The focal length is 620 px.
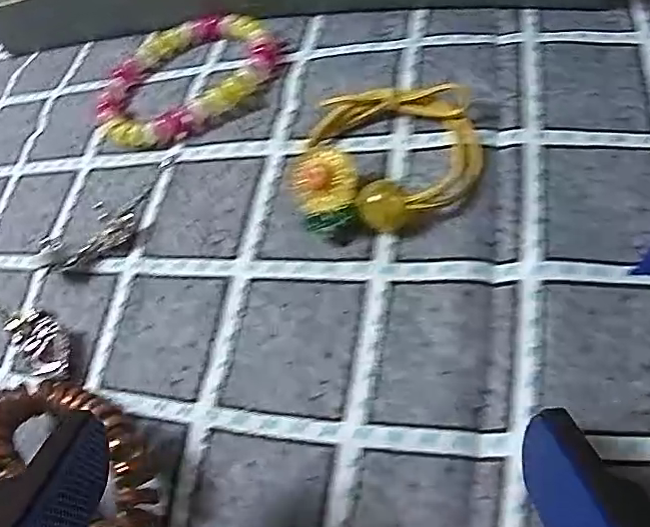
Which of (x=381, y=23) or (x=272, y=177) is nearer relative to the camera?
(x=272, y=177)

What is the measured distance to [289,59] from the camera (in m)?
0.211

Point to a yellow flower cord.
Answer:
(381, 165)

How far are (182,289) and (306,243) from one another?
0.127ft

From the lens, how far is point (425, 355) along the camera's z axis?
144 millimetres

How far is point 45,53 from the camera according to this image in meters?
0.274

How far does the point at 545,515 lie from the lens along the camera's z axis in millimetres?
99

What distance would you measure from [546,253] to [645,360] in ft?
0.121

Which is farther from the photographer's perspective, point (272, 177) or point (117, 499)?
point (272, 177)

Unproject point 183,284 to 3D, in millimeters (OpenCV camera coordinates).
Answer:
(-41, 6, 175)

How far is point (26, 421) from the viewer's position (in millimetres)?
167

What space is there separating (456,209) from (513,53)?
62 millimetres

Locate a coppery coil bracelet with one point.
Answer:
(120, 474)

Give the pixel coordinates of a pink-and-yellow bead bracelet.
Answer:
[188, 79]

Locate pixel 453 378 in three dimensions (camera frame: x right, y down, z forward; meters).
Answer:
(0.030, 0.027, 0.139)

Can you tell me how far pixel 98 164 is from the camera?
8.47 inches

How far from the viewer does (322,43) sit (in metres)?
0.212

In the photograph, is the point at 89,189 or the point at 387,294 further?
the point at 89,189

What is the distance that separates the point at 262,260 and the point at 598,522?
11.7cm

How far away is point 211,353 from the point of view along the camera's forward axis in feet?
0.533
